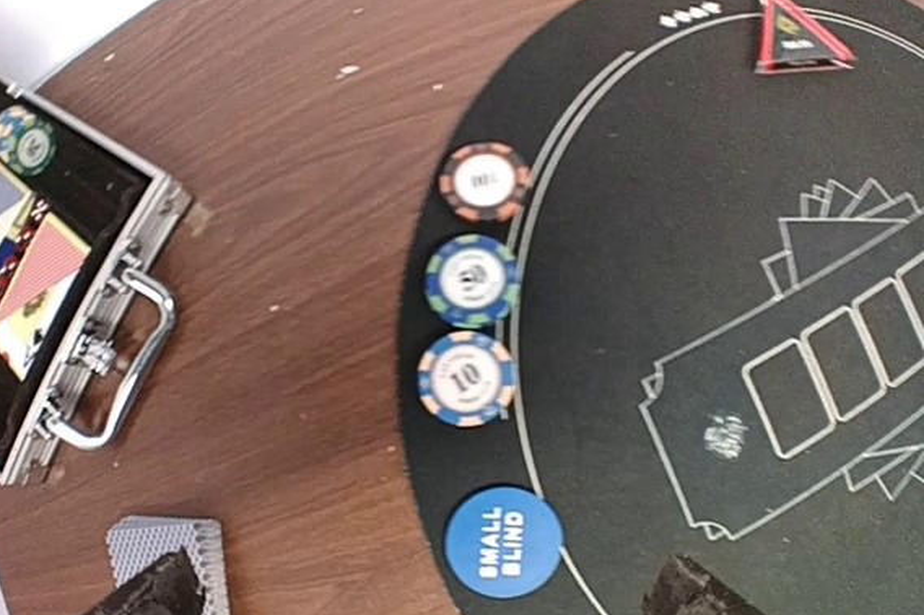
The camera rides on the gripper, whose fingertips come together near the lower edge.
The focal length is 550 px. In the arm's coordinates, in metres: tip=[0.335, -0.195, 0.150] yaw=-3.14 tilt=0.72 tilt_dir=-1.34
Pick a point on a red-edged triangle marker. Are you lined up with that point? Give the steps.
Red-edged triangle marker: pixel (799, 43)
Where the gripper would land if lowered vertically: (485, 520)
Error right in the image ≈ 0.191 m
Error up in the image ≈ 0.235 m
Image right, in the arm's axes = (cos(yaw), sin(yaw)) = (cos(-3.14), sin(-3.14)) = (-1.000, -0.002)
Image up, in the arm's axes = (-sin(yaw), cos(yaw)) = (0.002, -1.000)
Move = error right × image right + error up × image up = 0.191 × (-1.000, -0.002) + 0.235 × (0.002, -1.000) = (-0.191, -0.235) m
Goal = tip + move = (0.335, -0.195) + (-0.191, -0.235) = (0.144, -0.430) m
Distance to move = √((-0.191)² + (-0.235)²) = 0.303 m
Lined up (within 0.02 m)? 0.303 ≥ 0.02, so no
